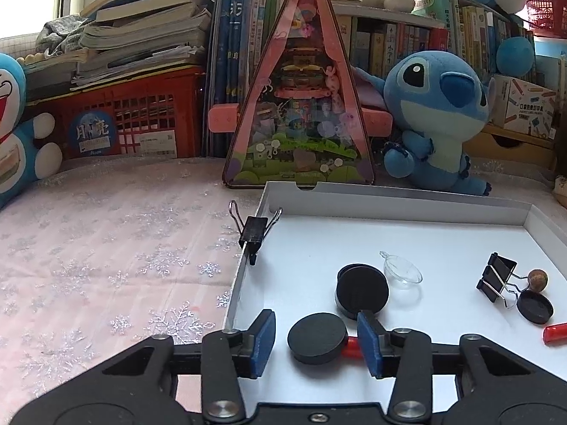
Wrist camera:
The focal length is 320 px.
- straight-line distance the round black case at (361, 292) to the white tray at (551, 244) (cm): 24
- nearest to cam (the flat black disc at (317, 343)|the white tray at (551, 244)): flat black disc
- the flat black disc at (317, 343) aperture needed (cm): 3
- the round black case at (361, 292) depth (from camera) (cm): 20
